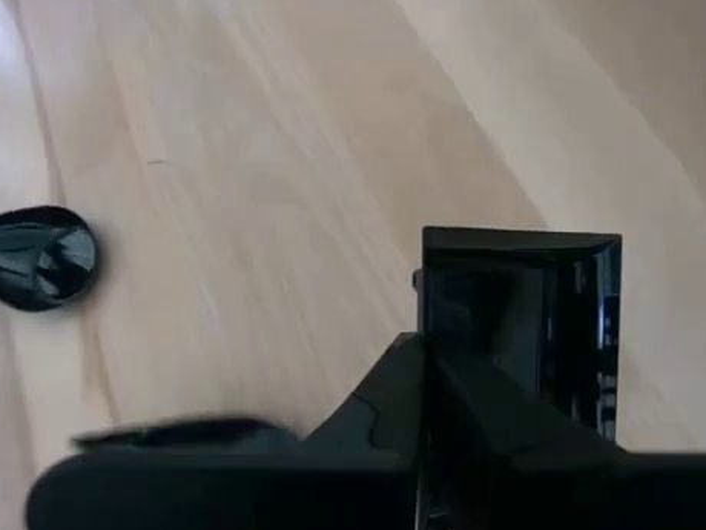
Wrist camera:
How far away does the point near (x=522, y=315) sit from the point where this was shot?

0.110 metres

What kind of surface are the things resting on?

A light wood surface

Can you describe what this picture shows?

A dark gripper reaches in from the bottom over pale wood, with a glossy black rectangular object by its tip and a shiny black rounded object at the left edge.

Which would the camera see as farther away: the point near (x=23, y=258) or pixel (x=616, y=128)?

The point near (x=23, y=258)

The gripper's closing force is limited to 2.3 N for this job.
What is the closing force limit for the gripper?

The closing force limit is 2.3 N.

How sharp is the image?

The image is rather soft, and the dark shapes along the bottom are blurry.

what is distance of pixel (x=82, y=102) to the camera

0.275 metres

